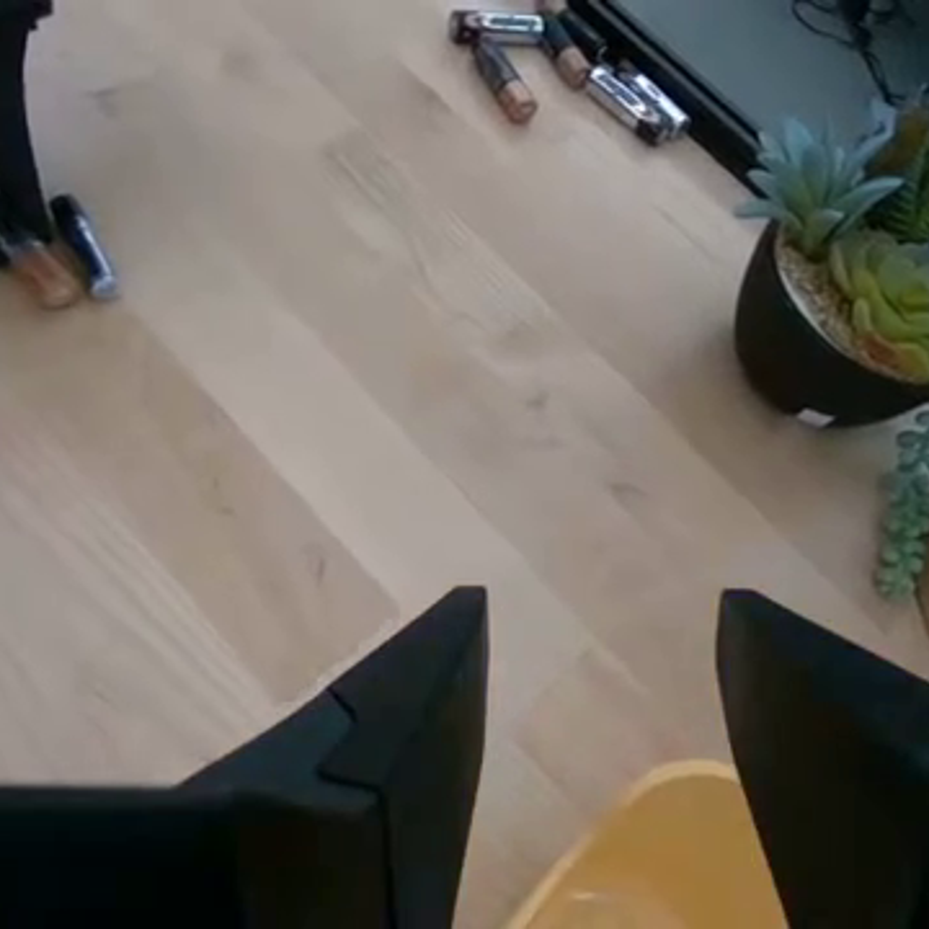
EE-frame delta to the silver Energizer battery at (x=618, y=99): Right by 35 millimeters, up by 83 millimeters, forward by 379 millimeters
